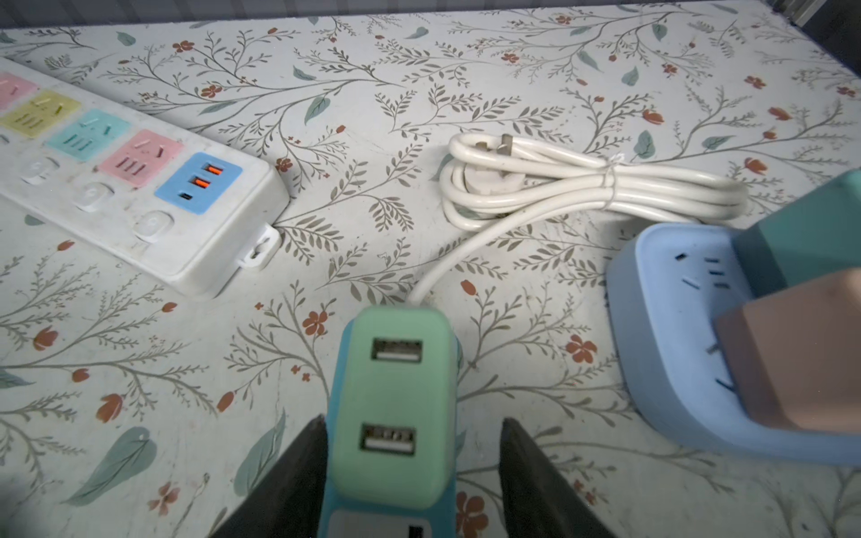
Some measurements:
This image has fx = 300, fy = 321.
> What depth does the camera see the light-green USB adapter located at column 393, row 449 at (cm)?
Its depth is about 6.5 centimetres.
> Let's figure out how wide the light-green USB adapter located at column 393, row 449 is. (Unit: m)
Probably around 0.026 metres.
